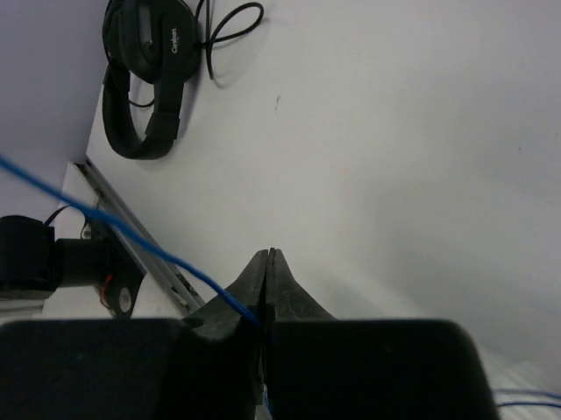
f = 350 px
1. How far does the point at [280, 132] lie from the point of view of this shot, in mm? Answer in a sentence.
The distance from the camera to the point at [280, 132] is 262mm.
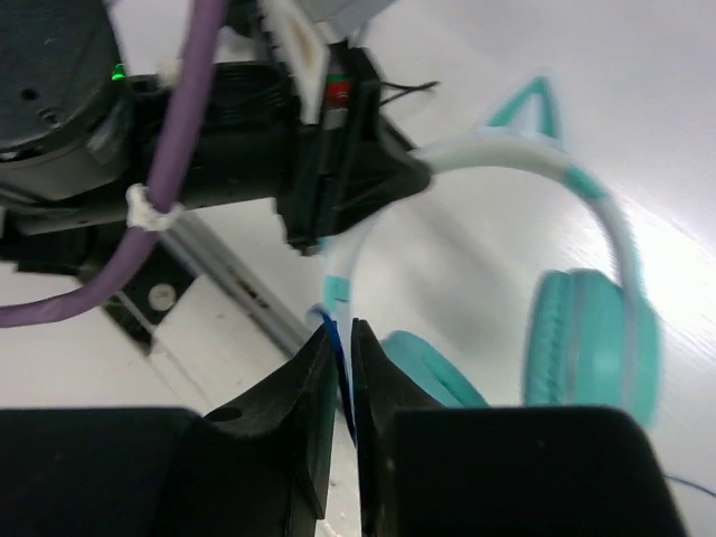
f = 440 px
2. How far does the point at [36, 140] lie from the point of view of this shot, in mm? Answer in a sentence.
The distance from the camera to the point at [36, 140] is 104mm.
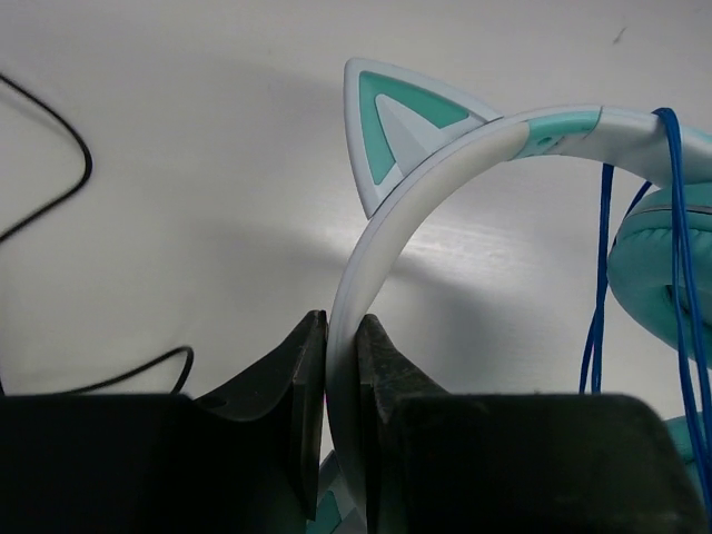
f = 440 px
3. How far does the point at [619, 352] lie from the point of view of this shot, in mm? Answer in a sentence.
The distance from the camera to the point at [619, 352] is 278mm.
